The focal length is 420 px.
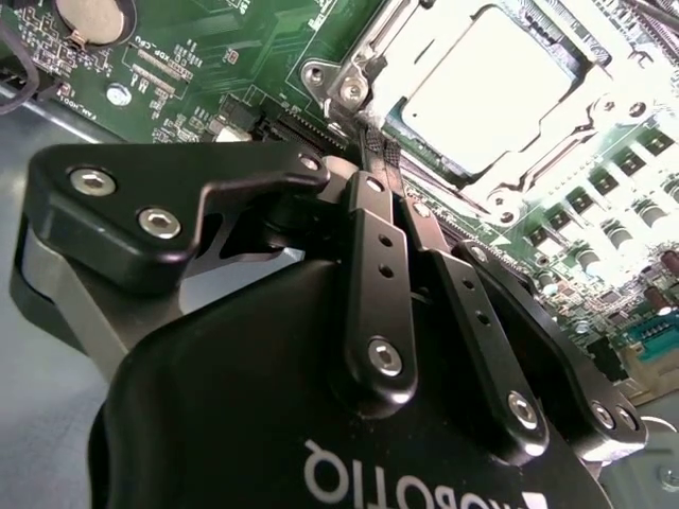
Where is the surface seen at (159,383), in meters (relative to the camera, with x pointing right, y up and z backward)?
(-0.025, -0.018, -0.059)

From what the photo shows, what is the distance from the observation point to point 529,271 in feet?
0.621

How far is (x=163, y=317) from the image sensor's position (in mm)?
74

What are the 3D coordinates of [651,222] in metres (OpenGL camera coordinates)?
(0.121, 0.012, -0.160)

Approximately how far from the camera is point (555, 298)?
0.200 metres

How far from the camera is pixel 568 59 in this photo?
12.8cm

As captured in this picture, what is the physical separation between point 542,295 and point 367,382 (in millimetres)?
148

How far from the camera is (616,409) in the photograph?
0.315 ft

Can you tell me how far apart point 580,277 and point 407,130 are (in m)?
0.111

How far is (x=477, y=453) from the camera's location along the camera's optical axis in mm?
74

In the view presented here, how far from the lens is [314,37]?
5.18 inches

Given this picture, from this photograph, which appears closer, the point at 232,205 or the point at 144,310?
the point at 144,310

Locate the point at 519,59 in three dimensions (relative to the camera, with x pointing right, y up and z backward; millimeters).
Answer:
(55, 59, -126)

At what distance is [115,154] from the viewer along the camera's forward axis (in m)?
0.082

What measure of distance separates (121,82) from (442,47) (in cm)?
10.8

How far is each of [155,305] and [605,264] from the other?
0.186 metres

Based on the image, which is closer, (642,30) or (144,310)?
(144,310)

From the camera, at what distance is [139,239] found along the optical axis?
0.071m

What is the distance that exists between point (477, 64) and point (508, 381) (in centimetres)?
9.5

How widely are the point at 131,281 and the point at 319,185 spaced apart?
0.057 metres

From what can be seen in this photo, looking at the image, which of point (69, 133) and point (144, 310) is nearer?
point (144, 310)

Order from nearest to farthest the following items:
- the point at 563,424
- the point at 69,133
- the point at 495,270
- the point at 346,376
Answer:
the point at 346,376 < the point at 563,424 < the point at 495,270 < the point at 69,133

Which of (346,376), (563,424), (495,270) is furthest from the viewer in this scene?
(495,270)
